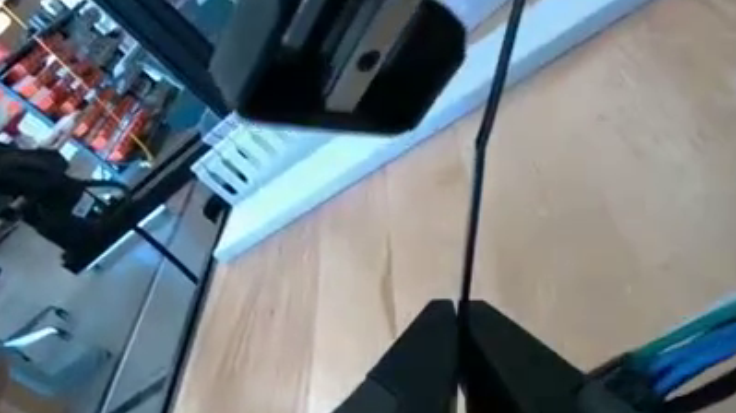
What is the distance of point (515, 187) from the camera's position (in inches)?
9.09

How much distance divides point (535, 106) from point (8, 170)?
540mm

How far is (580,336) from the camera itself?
0.163 m

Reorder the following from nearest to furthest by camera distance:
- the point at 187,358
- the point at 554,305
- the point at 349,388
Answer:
1. the point at 554,305
2. the point at 349,388
3. the point at 187,358

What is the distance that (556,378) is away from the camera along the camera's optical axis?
0.233 ft

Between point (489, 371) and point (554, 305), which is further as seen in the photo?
point (554, 305)

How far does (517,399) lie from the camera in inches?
2.66

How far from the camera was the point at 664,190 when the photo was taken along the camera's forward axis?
0.177 m

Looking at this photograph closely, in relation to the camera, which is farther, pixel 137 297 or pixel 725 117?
pixel 137 297

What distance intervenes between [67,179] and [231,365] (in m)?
0.438

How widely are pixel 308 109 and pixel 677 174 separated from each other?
11.5 cm

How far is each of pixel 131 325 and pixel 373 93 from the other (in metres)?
3.312

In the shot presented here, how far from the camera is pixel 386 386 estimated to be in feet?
0.231

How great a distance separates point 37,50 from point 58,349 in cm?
172.4

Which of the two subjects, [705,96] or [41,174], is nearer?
[705,96]

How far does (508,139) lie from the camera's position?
0.845ft

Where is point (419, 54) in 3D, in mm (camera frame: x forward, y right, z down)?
(150, 13, -38)

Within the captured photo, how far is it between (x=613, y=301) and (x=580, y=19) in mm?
154

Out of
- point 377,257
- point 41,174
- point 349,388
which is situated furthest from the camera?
point 41,174

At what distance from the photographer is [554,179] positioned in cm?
21.7

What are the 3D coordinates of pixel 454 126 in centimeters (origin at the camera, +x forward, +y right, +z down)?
(29.9, 4.4, -4.0)

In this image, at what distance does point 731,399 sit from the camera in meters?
0.124

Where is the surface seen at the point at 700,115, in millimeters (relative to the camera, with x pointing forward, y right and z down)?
(188, 108, -30)
